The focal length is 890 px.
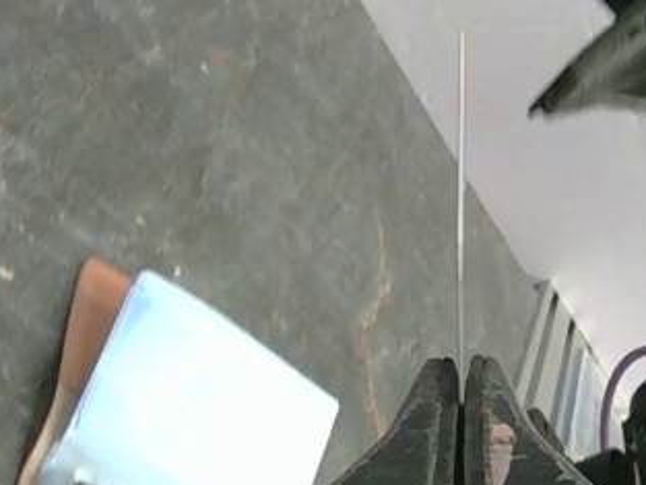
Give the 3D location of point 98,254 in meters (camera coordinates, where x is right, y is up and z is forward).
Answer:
(-0.077, -0.005, 0.331)

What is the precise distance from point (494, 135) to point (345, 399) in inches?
14.67

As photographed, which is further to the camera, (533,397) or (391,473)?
(533,397)

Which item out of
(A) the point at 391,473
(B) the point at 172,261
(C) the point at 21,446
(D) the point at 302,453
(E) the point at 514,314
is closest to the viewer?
(A) the point at 391,473

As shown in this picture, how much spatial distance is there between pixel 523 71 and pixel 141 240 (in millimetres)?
436

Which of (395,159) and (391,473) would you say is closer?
(391,473)

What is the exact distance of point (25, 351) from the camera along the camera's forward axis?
287 mm

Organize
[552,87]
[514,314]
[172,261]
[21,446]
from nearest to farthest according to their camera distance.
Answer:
1. [552,87]
2. [21,446]
3. [172,261]
4. [514,314]

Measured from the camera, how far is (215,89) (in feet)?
1.484

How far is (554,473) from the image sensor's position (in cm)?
9.0

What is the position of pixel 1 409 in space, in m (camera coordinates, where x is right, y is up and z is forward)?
(-0.090, -0.048, 0.271)

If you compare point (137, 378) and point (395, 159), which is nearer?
point (137, 378)

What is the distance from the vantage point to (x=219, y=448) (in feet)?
1.011

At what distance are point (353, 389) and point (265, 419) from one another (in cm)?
11.1

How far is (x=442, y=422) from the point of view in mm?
110

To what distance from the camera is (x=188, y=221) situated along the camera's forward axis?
0.384m

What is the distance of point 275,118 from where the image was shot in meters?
0.490

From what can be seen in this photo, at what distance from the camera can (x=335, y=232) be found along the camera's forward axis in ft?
1.592

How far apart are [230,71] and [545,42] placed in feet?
1.030

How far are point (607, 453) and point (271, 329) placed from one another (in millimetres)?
212

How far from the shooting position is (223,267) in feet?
1.274

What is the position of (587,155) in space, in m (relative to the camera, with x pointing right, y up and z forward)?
(0.216, 0.071, 0.709)

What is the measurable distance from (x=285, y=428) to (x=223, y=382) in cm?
3.3
